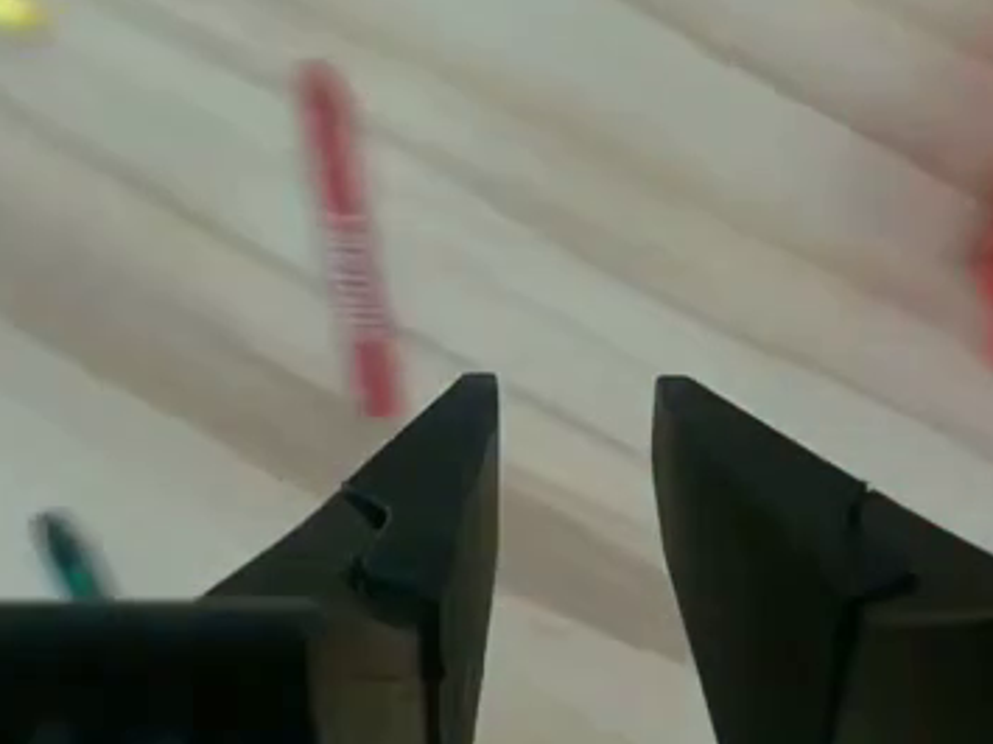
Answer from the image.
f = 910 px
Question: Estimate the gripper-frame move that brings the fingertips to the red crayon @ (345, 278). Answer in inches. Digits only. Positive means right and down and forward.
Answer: [-2, 1, 4]

